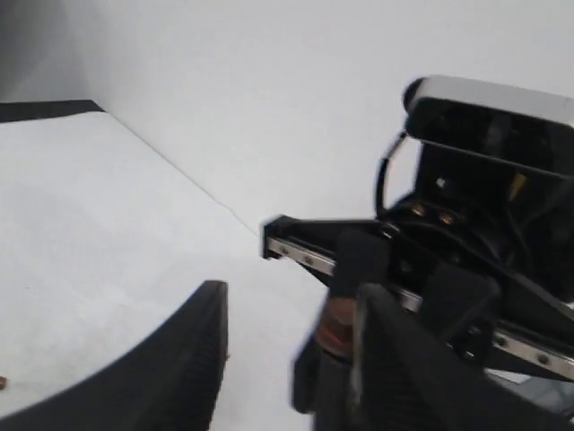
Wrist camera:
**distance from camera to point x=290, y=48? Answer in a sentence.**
The range from the camera to point x=290, y=48 is 66.2 centimetres.

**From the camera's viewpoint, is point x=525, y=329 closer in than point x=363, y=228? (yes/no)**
yes

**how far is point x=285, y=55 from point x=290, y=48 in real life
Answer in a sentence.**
Between point x=290, y=48 and point x=285, y=55, the distance is 1.2 centimetres.

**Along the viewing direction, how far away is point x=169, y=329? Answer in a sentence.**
The estimated depth of point x=169, y=329 from the camera is 8.9 centimetres.

